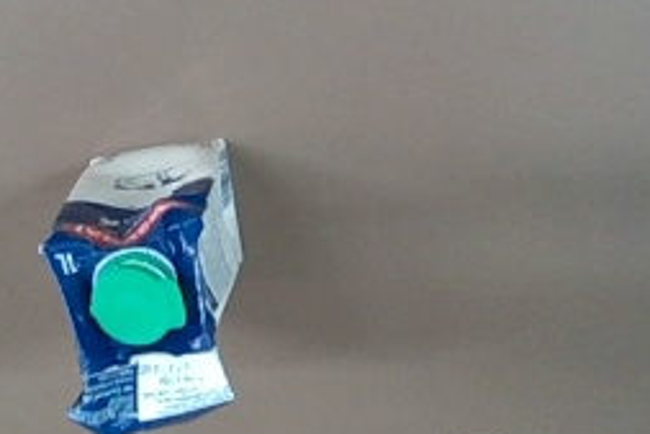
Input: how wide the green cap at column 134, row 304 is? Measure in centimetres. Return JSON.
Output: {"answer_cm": 3.3}
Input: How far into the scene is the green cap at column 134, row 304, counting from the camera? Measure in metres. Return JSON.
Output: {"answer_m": 0.353}
